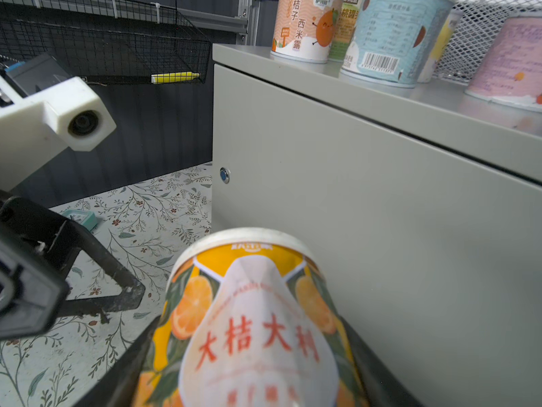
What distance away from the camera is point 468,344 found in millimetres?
197

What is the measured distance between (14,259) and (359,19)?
0.284 meters

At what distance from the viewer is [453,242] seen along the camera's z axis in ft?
0.596

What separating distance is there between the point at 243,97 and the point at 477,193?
251mm

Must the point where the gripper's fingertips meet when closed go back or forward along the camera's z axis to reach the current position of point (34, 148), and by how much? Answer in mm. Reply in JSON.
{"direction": "forward", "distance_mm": 29}

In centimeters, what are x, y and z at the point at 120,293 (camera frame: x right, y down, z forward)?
(-10.7, 6.0, 15.4)

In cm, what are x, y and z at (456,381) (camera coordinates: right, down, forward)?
(15.6, 14.0, 21.3)

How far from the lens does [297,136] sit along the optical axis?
25.4 centimetres

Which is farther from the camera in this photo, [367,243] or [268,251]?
[367,243]

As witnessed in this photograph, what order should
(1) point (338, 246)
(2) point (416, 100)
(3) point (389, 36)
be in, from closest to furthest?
(2) point (416, 100), (3) point (389, 36), (1) point (338, 246)

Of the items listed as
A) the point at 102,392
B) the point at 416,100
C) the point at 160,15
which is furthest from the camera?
the point at 160,15

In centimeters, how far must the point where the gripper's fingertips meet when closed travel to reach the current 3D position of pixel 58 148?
15.9

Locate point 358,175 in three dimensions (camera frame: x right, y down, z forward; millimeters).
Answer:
(79, -25, 218)

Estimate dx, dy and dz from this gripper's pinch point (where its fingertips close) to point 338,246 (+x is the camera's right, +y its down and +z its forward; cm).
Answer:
(8.2, -0.5, 16.4)

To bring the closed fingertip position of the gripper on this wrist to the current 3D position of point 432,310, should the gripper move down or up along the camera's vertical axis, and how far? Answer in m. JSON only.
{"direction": "down", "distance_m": 0.036}

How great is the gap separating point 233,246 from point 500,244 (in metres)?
0.183

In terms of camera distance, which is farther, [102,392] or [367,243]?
[367,243]

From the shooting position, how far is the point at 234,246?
7.8cm

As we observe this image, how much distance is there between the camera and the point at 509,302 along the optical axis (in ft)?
0.559

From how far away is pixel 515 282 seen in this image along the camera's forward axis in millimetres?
165

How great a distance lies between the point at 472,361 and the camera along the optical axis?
0.654ft

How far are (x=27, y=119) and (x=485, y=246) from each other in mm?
292

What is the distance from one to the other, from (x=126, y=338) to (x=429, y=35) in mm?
488

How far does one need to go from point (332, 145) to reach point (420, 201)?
3.38 inches

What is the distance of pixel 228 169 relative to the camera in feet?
1.230

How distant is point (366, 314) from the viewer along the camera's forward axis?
261 mm
